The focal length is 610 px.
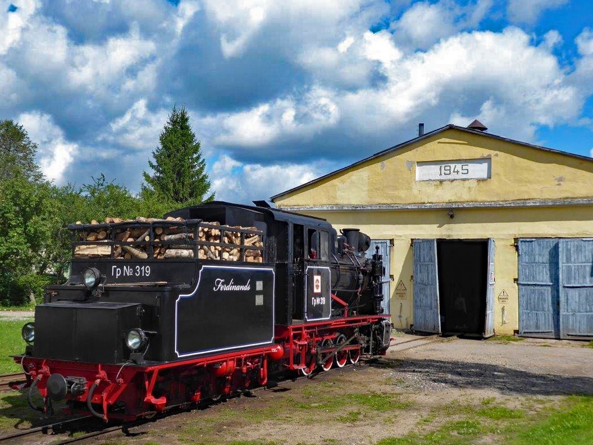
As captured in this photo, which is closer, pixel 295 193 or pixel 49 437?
pixel 49 437

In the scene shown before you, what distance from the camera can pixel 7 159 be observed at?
50.8 metres

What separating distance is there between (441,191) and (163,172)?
3164 cm

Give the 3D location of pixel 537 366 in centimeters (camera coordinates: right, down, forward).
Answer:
(559, 334, 1430)

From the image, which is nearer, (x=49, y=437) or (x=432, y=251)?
(x=49, y=437)

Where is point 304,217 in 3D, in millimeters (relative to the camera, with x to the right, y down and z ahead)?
(151, -87, 11512)

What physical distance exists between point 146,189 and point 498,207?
32.7m

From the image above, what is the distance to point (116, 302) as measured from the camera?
308 inches

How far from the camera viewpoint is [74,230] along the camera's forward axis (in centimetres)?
879

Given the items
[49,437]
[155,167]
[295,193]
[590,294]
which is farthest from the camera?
[155,167]

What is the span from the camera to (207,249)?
819cm

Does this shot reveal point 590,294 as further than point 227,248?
Yes

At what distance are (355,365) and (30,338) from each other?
7.69 meters

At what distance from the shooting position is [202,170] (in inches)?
1969

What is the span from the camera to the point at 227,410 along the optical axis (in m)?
9.07

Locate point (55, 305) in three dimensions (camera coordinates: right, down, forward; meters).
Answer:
(-3.13, 1.08, 7.77)

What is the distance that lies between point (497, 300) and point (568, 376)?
7.93 metres

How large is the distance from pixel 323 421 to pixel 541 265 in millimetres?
13948

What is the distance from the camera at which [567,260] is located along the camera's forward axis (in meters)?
19.9

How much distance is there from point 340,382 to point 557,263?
11.3 metres

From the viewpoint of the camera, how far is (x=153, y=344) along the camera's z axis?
24.7 feet

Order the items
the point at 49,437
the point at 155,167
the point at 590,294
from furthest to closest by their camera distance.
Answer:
the point at 155,167 → the point at 590,294 → the point at 49,437

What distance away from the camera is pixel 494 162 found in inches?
830
